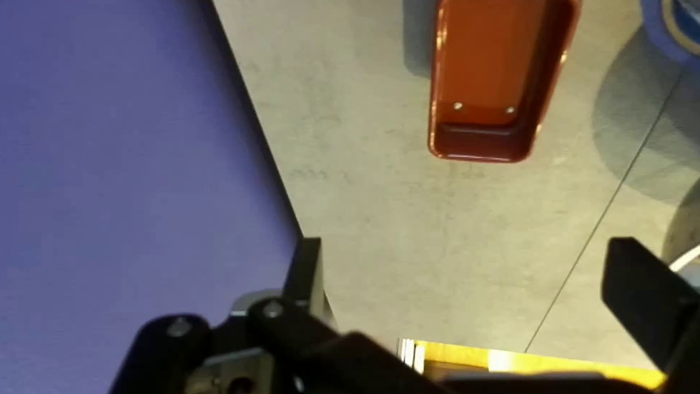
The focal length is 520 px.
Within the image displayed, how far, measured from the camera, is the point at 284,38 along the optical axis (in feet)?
0.861

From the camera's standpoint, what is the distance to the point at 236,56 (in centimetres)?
27.9

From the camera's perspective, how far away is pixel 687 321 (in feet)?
0.390

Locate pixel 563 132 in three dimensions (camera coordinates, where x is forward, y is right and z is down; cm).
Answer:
(28.4, 11.7, -3.5)

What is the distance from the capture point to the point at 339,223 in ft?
1.356

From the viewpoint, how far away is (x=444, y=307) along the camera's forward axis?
20.45 inches

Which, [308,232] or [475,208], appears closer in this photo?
[475,208]

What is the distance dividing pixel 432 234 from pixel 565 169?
121mm

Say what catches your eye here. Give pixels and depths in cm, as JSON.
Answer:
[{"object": "blue tape roll", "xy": [661, 13], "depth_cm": 18.9}, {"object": "purple wall", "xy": [83, 149], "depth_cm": 22.8}, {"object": "cart", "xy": [495, 63], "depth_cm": 22.2}]

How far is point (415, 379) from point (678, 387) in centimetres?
4.1

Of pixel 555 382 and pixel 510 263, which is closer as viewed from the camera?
pixel 555 382

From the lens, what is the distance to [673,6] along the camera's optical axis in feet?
0.656

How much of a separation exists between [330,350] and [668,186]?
11.39 inches

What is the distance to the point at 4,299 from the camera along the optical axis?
213 mm

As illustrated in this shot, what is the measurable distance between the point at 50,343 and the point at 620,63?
29.2 centimetres

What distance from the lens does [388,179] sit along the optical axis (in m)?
0.350

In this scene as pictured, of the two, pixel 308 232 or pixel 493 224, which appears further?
pixel 308 232

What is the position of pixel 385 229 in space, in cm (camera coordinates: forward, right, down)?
(40.7, 2.8, 2.6)
